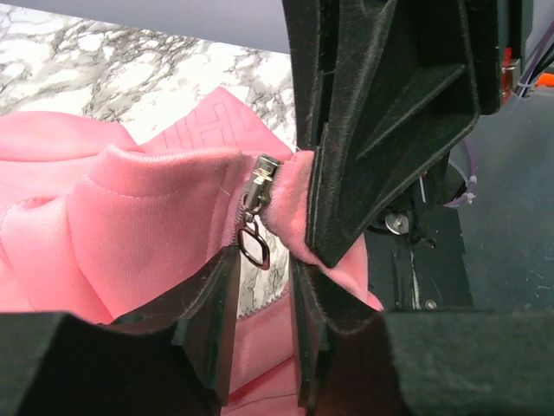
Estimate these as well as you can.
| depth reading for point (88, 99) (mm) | 474 |
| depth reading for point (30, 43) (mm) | 540 |
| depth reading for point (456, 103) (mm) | 122 |
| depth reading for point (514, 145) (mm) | 512 |
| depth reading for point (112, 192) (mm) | 109 |
